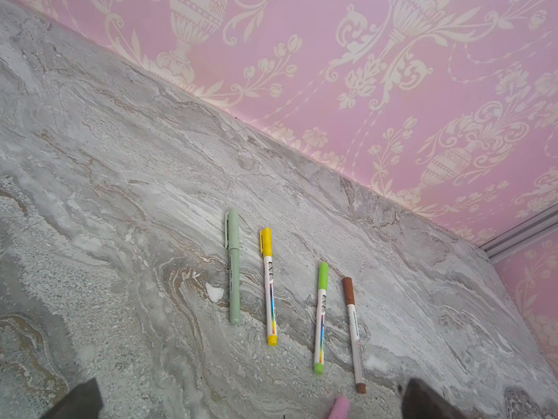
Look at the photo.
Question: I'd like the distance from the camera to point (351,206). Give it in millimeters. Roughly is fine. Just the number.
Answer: 594

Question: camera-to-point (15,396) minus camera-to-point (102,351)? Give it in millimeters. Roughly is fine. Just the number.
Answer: -44

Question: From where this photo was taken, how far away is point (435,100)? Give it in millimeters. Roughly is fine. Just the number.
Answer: 583

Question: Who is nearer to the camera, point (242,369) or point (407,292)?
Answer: point (242,369)

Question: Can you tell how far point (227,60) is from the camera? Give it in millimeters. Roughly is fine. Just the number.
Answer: 508

